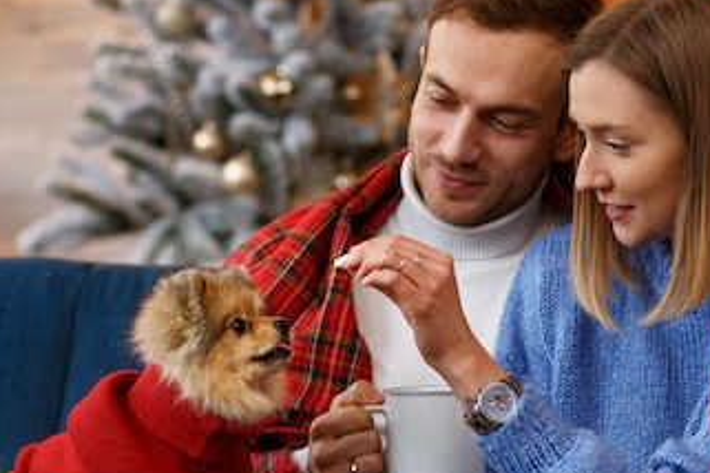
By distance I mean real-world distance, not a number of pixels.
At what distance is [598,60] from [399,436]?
16.7 inches

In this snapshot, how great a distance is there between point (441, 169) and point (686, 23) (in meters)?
0.39

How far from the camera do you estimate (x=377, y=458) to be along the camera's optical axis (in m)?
1.86

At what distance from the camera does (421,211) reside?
213 centimetres

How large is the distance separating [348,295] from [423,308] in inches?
13.1

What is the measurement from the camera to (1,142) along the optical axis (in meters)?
5.08

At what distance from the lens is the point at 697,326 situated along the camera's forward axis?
72.4 inches

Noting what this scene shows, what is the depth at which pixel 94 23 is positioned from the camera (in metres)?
5.04

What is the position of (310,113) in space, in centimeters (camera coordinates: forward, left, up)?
(391, 9, 26)

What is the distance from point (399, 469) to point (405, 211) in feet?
1.71

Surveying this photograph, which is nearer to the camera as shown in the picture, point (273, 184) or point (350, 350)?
point (350, 350)

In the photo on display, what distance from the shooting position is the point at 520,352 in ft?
6.36

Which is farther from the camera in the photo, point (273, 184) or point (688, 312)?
point (273, 184)

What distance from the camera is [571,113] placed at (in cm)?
183

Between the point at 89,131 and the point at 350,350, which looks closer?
the point at 350,350

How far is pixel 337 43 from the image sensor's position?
13.1 ft

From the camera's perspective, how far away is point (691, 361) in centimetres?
184

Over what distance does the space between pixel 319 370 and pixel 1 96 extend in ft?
10.6

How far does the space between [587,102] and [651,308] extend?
0.23m

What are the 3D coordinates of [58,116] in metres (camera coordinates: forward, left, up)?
(5.06, 0.82, 0.33)

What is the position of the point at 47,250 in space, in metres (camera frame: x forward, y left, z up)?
(4.20, 0.70, -0.03)
